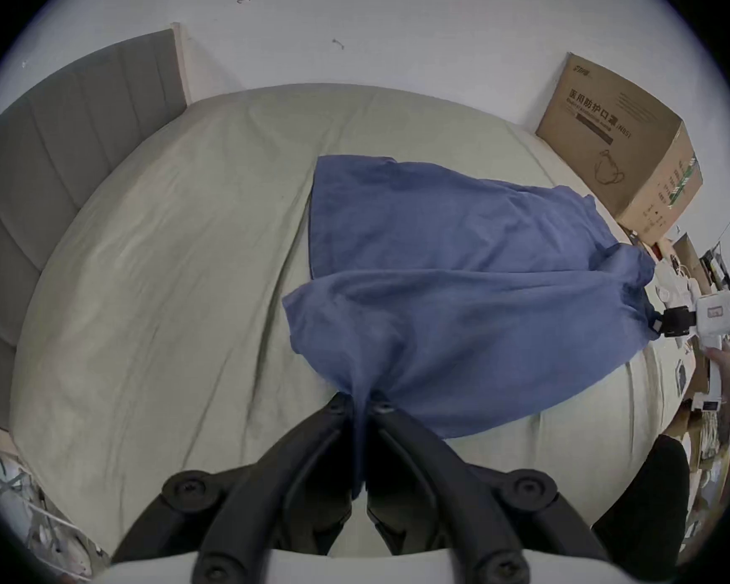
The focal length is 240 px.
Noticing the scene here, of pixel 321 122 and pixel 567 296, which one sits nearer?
pixel 567 296

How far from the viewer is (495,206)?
294 millimetres

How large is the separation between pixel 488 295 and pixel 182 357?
275mm

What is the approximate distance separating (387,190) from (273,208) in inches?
5.49

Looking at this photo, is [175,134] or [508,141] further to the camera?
[508,141]

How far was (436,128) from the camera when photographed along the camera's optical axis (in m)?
0.451

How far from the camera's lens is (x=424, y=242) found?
237mm

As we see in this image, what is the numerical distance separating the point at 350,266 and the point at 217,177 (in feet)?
0.821

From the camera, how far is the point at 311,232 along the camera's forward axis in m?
0.230

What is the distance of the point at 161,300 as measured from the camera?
6.77 inches

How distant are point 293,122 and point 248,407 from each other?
0.493 metres

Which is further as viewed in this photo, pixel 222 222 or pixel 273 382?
pixel 222 222

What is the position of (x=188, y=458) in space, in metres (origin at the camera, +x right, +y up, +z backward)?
(-0.129, -0.122, -0.113)

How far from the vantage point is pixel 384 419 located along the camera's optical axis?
0.078m

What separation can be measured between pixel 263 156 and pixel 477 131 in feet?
1.810

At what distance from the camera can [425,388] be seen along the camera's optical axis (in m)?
0.157

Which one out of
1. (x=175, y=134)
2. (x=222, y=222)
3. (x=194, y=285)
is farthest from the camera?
(x=175, y=134)

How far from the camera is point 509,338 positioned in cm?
19.0

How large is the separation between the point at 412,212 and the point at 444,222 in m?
0.039

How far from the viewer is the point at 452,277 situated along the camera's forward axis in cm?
20.6

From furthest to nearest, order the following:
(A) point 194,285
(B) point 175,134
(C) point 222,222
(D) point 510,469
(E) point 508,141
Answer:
1. (E) point 508,141
2. (B) point 175,134
3. (C) point 222,222
4. (A) point 194,285
5. (D) point 510,469

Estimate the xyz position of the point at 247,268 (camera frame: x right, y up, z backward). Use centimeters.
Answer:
(-10.8, 2.2, -20.1)

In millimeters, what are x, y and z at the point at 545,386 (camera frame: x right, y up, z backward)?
(170, -88, -171)
